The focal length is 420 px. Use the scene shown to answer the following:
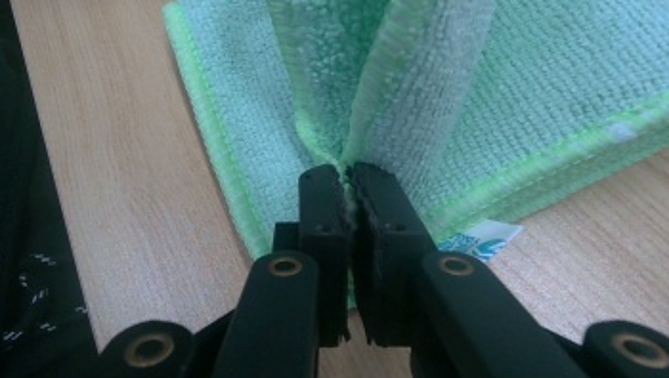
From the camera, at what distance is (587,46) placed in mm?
90

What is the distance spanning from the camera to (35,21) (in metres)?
0.174

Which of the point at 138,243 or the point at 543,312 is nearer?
the point at 543,312

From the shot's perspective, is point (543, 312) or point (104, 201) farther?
point (104, 201)

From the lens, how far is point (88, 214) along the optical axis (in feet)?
0.438

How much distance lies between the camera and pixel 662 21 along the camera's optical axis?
0.311 feet

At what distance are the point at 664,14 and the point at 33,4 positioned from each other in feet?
0.759

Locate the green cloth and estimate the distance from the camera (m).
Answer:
(515, 69), 0.094 m

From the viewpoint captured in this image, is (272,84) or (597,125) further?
(272,84)

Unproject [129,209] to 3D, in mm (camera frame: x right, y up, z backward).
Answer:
(-67, -7, -132)

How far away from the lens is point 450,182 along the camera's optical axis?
9.4 cm

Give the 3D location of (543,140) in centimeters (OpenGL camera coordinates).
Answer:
(4.4, 1.0, -8.9)

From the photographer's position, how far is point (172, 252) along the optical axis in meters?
0.125

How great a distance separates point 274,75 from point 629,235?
106 mm

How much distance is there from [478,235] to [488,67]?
0.038 metres

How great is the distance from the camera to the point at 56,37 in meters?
0.168

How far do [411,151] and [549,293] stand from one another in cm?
5.2

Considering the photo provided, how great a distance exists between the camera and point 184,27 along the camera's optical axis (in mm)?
150
